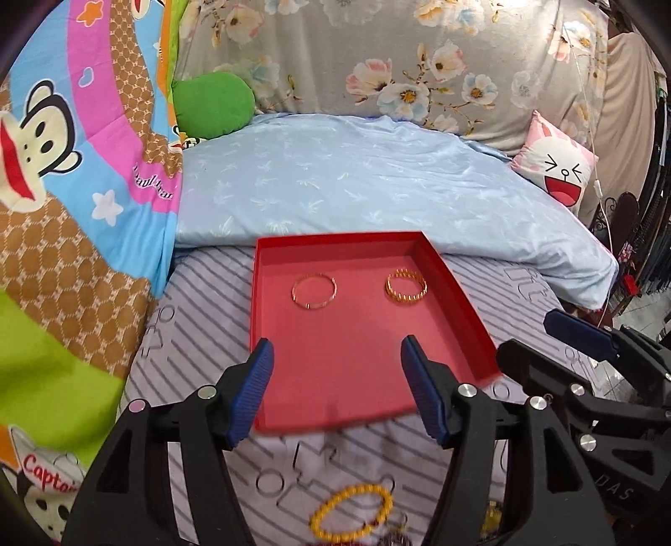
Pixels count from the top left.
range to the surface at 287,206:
41.3 cm.
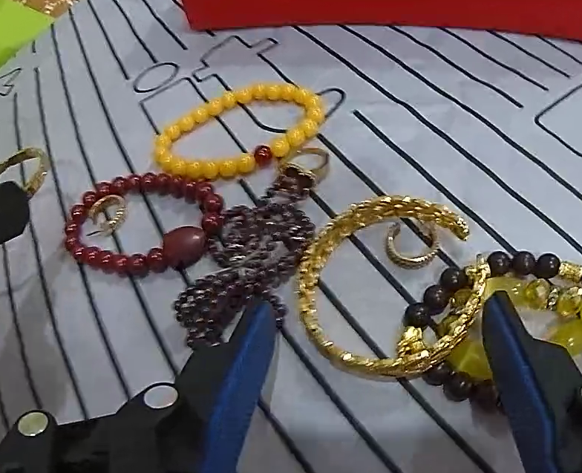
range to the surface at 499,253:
13.3 cm.
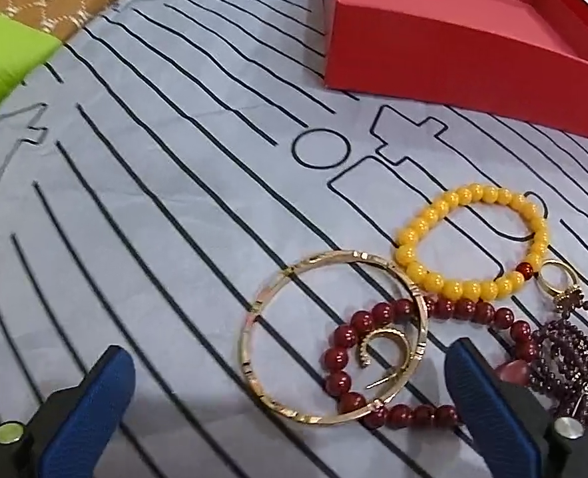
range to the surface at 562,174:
18.3 cm.
